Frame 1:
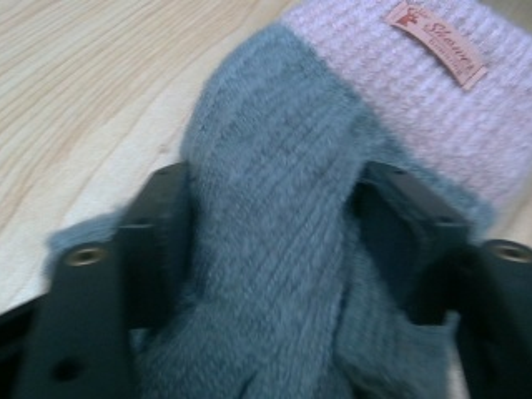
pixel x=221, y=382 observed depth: 7 centimetres
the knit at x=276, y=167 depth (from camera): 9 centimetres
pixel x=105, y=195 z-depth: 11 centimetres
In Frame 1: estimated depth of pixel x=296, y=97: 9 centimetres
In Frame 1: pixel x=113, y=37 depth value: 15 centimetres
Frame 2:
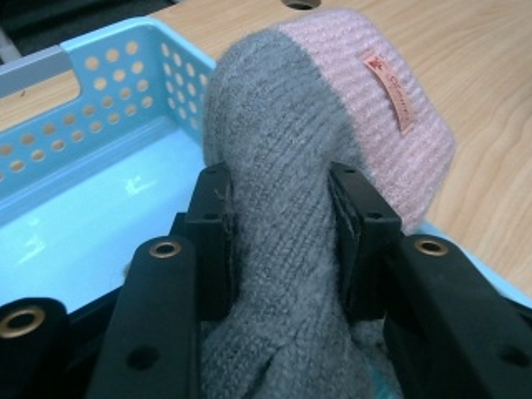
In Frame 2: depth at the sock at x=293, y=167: 10 centimetres
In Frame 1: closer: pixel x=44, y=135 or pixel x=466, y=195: pixel x=466, y=195
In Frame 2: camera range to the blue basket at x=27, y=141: 23 centimetres
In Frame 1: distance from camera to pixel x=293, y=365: 8 centimetres
